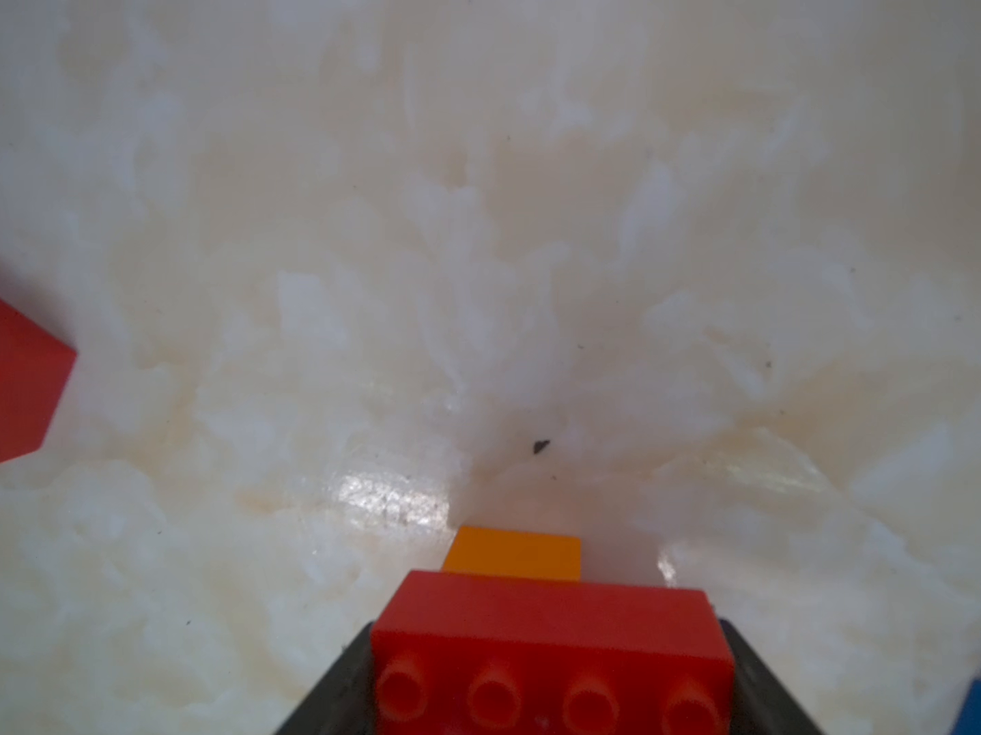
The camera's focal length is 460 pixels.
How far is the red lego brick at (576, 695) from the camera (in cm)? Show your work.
True span ≈ 5.8 cm
Edge pixels: (375, 695), (731, 695)
Span in pixels = 731 − 375 = 356 px
Depth = focal length × true span ÷ span in pixels = 460 × 5.8 ÷ 356 = 7.5 cm
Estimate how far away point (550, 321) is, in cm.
10.7
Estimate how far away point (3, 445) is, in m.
0.111
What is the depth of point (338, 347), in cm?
11.1
